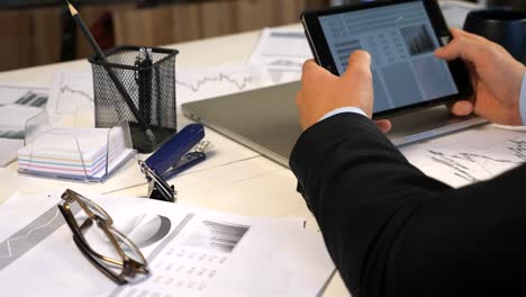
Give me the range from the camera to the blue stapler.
About 968 mm

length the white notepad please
About 108 mm

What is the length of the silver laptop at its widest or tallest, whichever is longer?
About 308 mm

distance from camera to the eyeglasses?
About 824 mm

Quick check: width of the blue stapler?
About 31 mm

